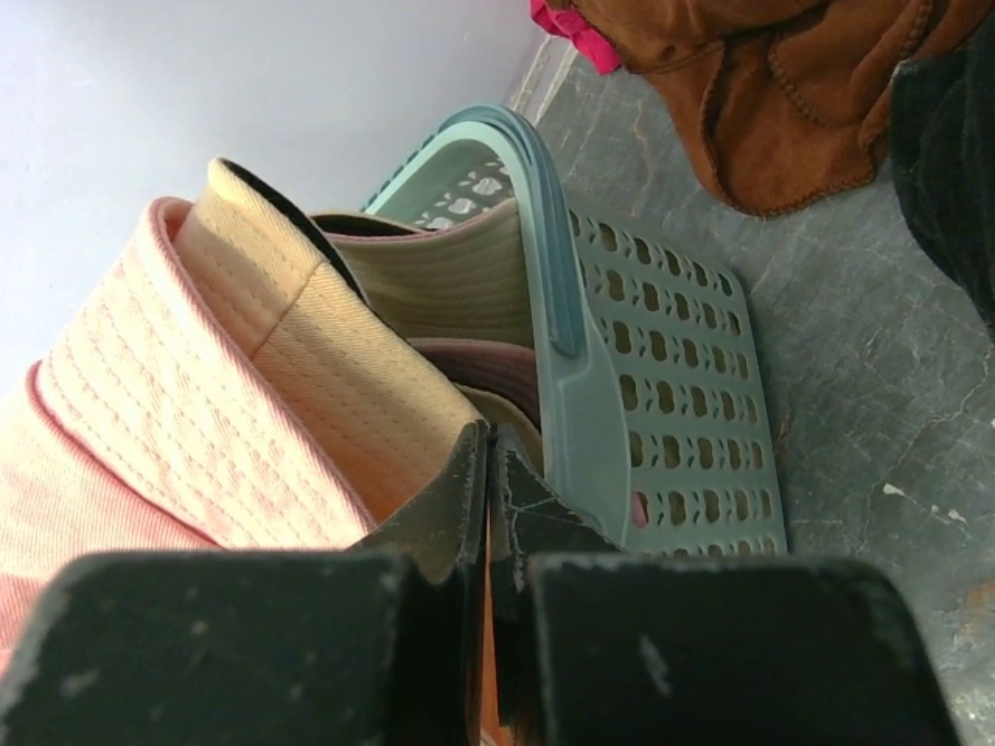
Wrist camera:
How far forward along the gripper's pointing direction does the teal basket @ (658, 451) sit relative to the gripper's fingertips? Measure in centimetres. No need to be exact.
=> ~4 cm
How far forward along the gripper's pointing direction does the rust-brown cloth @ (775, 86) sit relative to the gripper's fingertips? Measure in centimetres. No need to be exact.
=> ~23 cm
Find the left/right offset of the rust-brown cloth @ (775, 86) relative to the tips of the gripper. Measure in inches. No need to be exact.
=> Right: 6 in
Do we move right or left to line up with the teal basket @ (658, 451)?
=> Right
